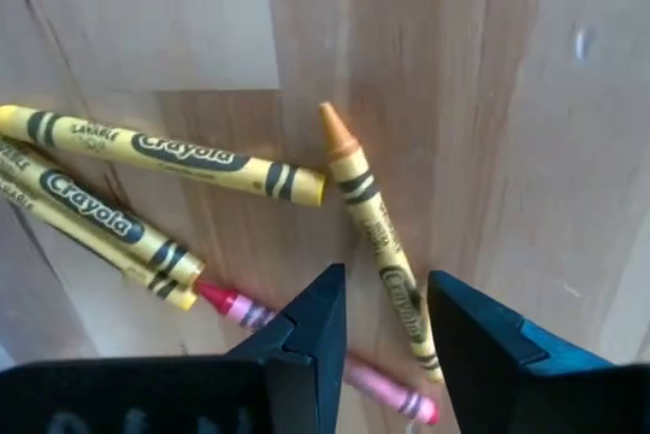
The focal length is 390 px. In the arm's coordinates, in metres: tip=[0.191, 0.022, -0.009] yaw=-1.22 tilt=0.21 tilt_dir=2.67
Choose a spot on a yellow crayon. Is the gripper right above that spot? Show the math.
Yellow crayon: at (354, 179)
Going straight down, the gripper lands at: (397, 282)
Error right in the image ≈ -0.012 m
Error up in the image ≈ 0.032 m
Image right, in the arm's axes = (cos(yaw), sin(yaw)) = (cos(-1.22), sin(-1.22)) = (0.344, -0.939)
Image up, in the arm's axes = (-sin(yaw), cos(yaw)) = (0.939, 0.344)
Move = error right · image right + error up · image up = -0.012 · (0.344, -0.939) + 0.032 · (0.939, 0.344) = (0.026, 0.022) m
Goal = tip + move = (0.191, 0.022) + (0.026, 0.022) = (0.217, 0.044) m
Length of the move = √(0.026² + 0.022²) = 0.034 m
Lined up (within 0.02 m)? 0.034 ≥ 0.02, so no
